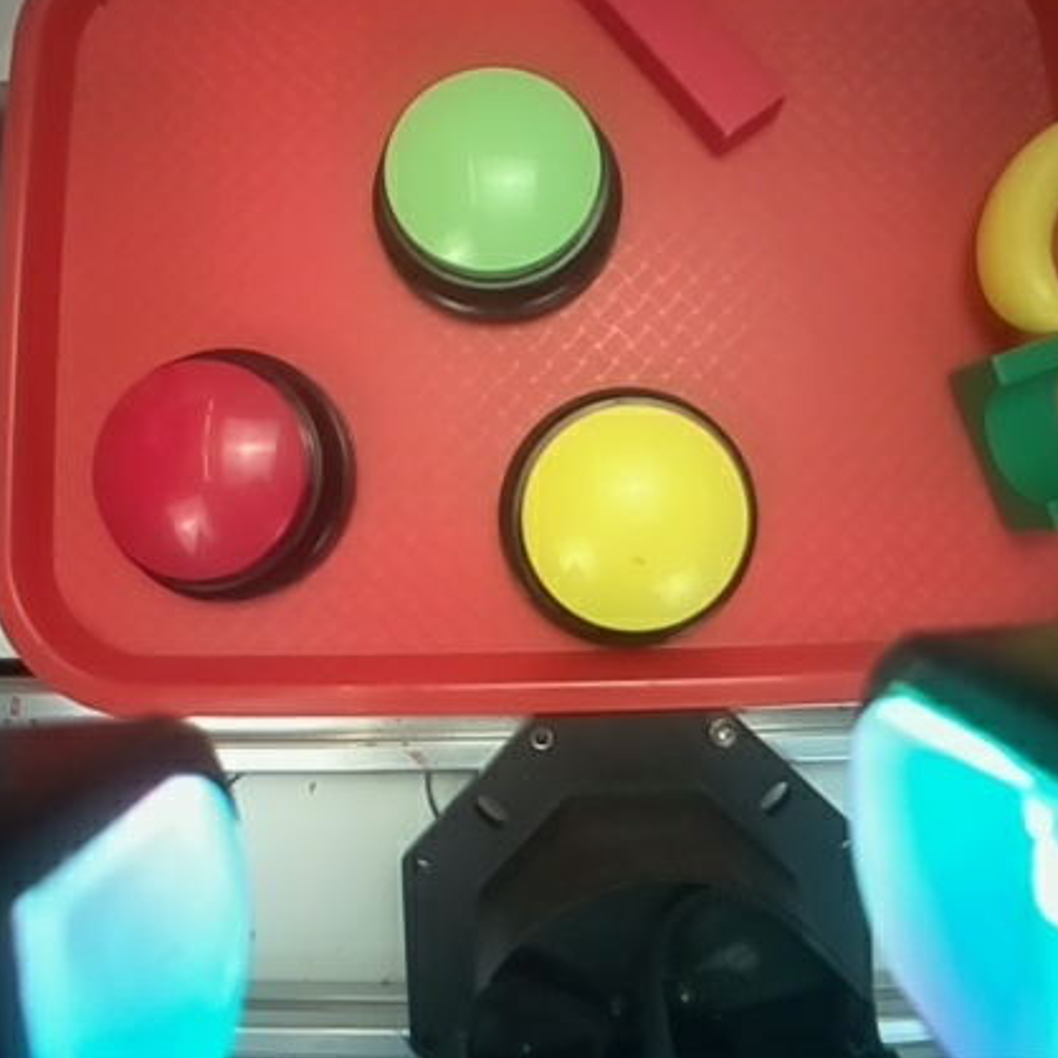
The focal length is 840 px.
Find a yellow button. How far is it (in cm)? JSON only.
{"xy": [631, 515], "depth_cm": 25.5}
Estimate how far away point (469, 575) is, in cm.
28.6
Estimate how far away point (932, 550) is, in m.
0.291
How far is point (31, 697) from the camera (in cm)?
28.4
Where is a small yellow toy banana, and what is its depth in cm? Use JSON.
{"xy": [1044, 218], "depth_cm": 27.7}
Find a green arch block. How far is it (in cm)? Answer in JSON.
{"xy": [1033, 436], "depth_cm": 28.1}
